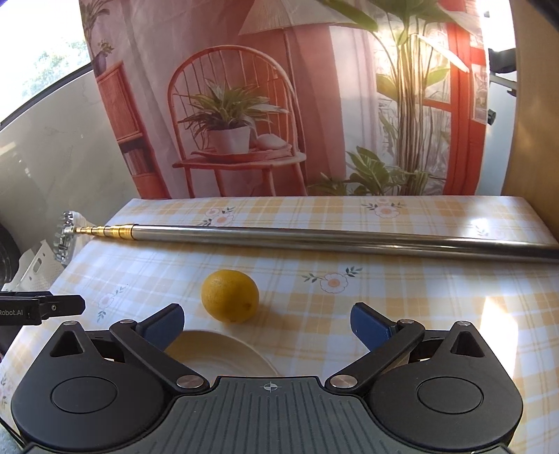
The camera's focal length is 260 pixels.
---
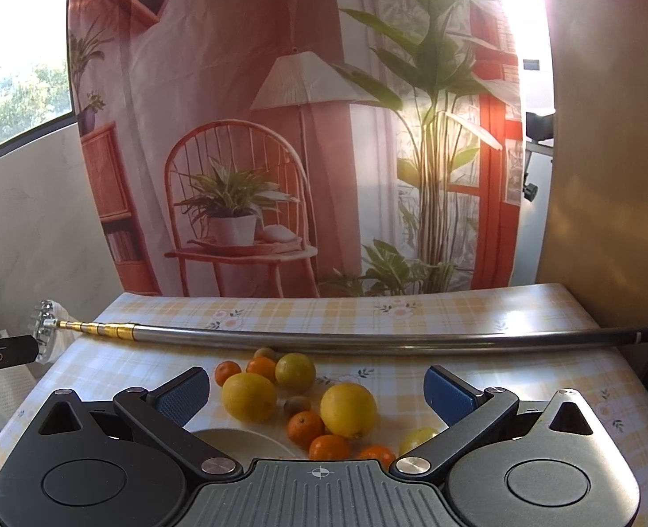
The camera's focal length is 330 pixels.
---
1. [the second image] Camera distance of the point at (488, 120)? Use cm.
60.1 centimetres
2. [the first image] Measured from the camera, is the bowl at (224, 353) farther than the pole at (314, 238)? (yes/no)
no
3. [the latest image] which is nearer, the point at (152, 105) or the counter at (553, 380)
the counter at (553, 380)
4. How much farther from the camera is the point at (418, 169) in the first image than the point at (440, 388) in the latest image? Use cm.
46.7 centimetres
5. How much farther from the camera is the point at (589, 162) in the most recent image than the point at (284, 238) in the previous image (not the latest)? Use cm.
7.6 centimetres
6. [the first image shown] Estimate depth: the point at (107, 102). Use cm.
74.3 centimetres
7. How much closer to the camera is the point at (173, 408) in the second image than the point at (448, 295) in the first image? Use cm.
13.9 centimetres
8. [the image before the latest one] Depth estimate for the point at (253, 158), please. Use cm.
74.5 centimetres
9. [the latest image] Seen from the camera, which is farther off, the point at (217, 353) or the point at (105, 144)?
the point at (105, 144)
